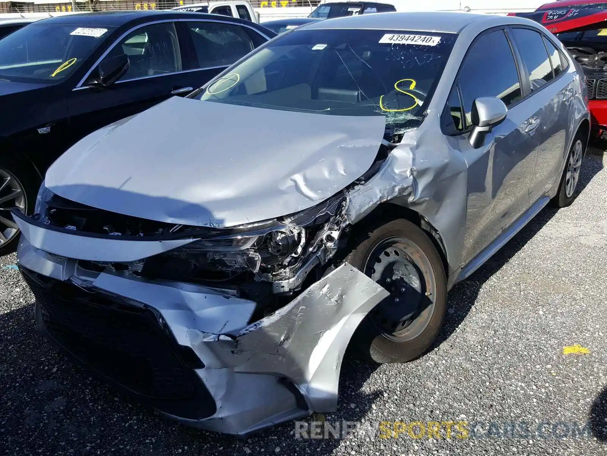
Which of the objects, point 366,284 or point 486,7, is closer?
point 366,284

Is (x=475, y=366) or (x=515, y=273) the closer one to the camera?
(x=475, y=366)

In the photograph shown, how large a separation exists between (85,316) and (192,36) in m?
4.21

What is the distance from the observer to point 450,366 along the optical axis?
307 centimetres

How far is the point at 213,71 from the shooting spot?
5.84m

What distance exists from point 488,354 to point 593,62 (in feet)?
18.2

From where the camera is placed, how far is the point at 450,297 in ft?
12.4

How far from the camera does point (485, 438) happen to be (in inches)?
101

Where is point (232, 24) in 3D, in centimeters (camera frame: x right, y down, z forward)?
(-82, -234, 640)

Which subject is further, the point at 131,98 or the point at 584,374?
the point at 131,98

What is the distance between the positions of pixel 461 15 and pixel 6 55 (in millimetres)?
4118

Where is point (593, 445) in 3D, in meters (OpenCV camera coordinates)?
(1.31, 0.98, 2.52)

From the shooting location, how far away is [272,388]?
92.6 inches

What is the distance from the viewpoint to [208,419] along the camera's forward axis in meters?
2.31

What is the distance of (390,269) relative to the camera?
9.39 feet

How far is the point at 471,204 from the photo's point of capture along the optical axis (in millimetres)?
3201

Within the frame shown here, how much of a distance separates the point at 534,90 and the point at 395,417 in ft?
8.72

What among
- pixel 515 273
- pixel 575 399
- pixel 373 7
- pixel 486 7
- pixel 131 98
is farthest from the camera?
pixel 486 7

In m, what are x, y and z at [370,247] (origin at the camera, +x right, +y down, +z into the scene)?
(0.32, 0.09, 2.67)

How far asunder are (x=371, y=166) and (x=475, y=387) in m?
1.29

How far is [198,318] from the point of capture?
216cm

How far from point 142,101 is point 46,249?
10.0 ft

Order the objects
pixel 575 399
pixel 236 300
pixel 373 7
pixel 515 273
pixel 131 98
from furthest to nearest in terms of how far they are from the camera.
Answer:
pixel 373 7 → pixel 131 98 → pixel 515 273 → pixel 575 399 → pixel 236 300
